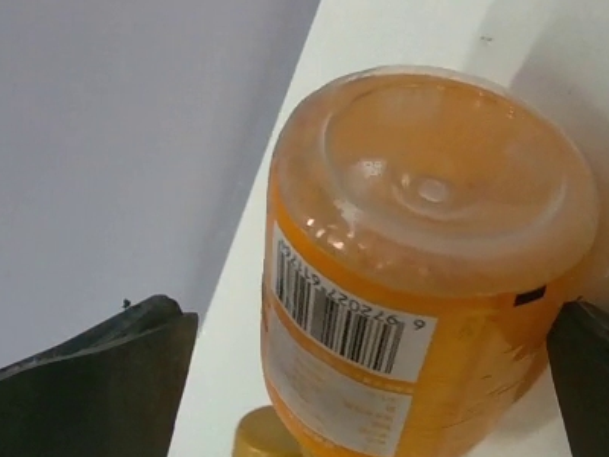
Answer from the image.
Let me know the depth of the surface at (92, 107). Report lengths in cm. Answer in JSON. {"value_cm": 28.6}
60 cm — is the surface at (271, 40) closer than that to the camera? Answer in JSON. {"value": true}
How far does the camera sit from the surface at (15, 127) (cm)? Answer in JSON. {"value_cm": 28.4}
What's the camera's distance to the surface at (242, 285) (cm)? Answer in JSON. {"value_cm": 35.7}
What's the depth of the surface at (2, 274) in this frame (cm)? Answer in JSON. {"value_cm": 36.2}
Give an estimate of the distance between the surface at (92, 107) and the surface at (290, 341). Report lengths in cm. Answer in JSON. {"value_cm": 19.7}
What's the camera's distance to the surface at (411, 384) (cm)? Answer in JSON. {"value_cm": 11.4}
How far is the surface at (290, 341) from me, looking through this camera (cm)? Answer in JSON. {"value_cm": 12.2}
